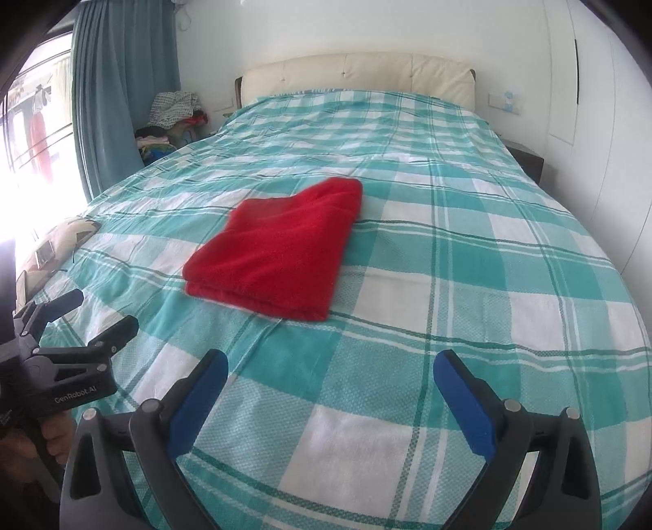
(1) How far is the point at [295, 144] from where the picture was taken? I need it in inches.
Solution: Roughly 32.1 inches from the viewpoint.
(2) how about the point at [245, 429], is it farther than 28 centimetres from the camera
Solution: no
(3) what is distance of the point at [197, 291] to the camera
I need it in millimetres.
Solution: The camera is 270 millimetres from the point at [197, 291].
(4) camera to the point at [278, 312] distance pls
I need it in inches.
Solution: Somewhere near 9.4 inches.
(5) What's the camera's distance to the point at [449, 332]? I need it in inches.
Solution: Around 8.4 inches.
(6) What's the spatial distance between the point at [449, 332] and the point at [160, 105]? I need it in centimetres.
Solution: approx 259.6 centimetres
